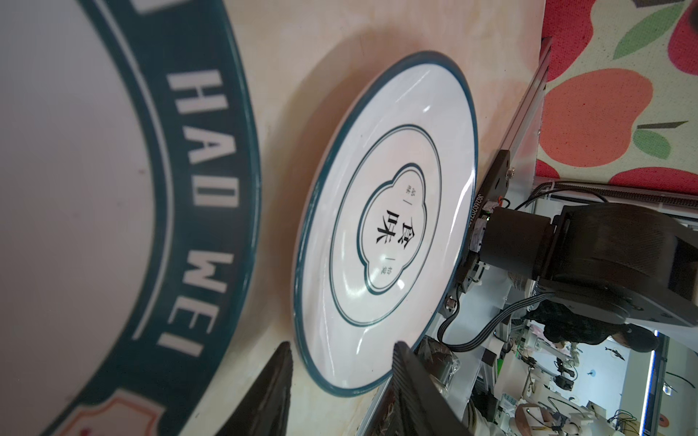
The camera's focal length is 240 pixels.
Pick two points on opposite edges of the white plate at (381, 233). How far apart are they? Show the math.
True size: about 15.9 cm
Edges: (336, 394), (434, 52)
Size in pixels = sqrt((434 - 336)^2 + (394 - 52)^2) = 356 px
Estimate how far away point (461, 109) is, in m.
0.155
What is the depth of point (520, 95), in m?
0.311
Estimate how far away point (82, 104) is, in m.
0.050
